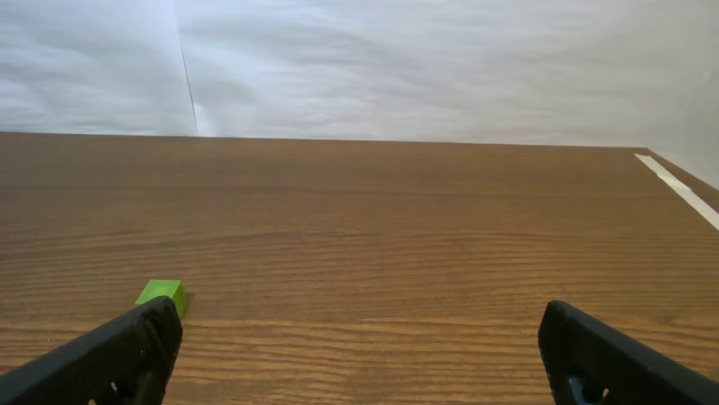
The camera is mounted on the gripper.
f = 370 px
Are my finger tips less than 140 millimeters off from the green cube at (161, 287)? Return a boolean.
false

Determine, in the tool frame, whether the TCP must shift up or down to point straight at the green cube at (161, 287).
down

